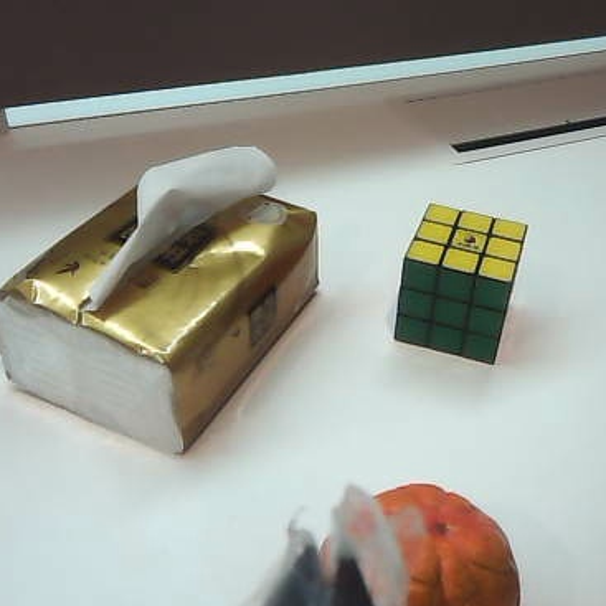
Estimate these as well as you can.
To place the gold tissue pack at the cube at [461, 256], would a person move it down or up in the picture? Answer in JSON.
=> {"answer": "up"}
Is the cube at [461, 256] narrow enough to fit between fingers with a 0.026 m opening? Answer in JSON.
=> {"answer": false}
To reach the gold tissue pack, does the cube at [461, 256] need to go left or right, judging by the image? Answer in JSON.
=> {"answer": "left"}
